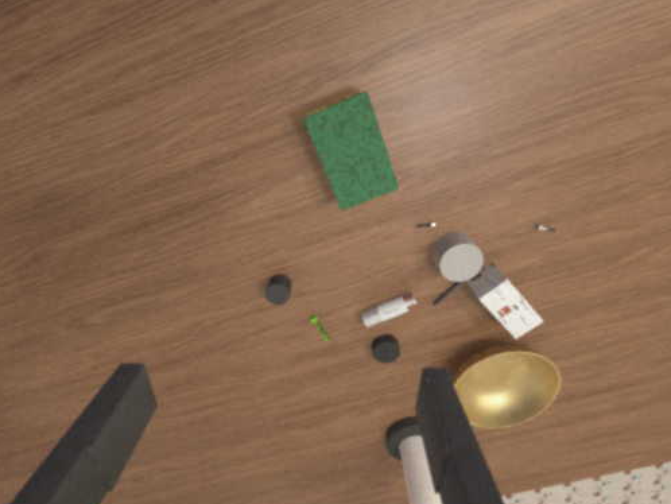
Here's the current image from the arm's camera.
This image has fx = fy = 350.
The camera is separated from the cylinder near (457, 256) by 0.384 metres.
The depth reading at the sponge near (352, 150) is 0.326 metres.
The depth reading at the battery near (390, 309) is 0.433 metres.
